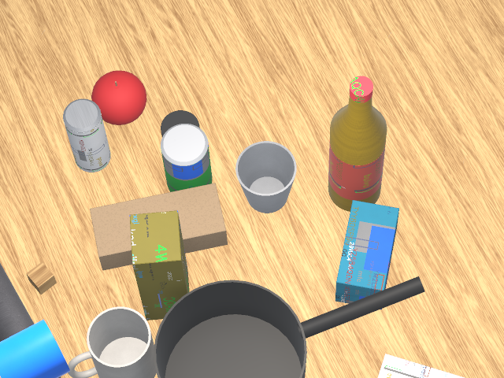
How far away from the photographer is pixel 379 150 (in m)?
2.137

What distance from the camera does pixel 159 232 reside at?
205.7 cm

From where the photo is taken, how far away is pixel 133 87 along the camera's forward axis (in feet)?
7.560

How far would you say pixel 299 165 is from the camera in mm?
2318

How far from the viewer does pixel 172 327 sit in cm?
214.3

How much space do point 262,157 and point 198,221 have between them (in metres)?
0.133

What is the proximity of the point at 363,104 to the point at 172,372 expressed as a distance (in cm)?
46.1

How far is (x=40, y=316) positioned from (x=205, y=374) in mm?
249

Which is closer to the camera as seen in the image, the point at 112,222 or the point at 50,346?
the point at 50,346

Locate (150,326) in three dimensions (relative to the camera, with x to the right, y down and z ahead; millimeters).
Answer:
(-141, 191, 2217)

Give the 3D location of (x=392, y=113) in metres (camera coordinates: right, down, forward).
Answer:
(0.207, -0.111, 2.350)

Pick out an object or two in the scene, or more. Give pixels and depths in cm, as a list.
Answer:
- mug (118, 346): 220.1 cm

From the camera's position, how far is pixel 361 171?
7.100 ft

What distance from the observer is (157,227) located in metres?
2.060

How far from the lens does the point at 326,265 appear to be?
7.378 ft

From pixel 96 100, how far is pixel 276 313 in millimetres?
421

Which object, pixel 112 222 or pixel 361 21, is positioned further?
pixel 361 21

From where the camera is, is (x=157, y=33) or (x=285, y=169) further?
(x=157, y=33)
